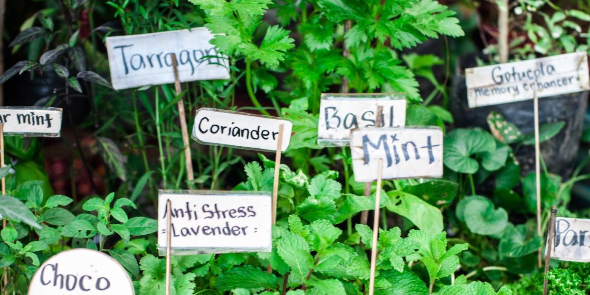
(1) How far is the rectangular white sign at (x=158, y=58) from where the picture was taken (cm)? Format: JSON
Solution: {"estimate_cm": 79.1}
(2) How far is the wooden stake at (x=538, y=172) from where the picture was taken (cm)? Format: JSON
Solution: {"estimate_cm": 83.5}
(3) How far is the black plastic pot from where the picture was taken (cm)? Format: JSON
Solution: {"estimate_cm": 95.1}
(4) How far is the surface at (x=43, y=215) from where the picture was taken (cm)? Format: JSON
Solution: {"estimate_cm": 70.4}
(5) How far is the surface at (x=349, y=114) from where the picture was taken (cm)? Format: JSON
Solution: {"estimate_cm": 71.6}
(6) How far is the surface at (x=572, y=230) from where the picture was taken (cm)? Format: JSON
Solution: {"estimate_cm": 70.8}
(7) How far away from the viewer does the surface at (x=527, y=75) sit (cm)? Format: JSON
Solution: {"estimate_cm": 86.1}
